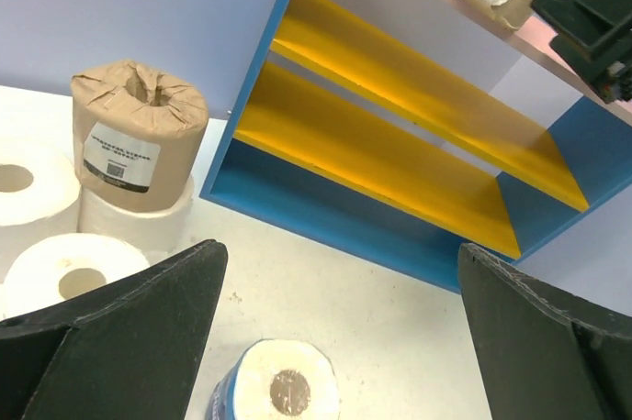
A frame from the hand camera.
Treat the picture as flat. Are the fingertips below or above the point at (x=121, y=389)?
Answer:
Above
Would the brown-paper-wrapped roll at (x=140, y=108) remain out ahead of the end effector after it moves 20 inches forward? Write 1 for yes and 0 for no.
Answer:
0
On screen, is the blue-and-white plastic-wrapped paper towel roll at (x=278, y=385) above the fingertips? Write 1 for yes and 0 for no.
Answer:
0
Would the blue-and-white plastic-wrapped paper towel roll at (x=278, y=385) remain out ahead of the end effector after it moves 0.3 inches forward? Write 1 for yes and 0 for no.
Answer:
1
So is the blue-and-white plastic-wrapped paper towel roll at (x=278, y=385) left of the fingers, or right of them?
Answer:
Left
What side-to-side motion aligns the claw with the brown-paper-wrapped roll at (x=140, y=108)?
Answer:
18.6 centimeters left
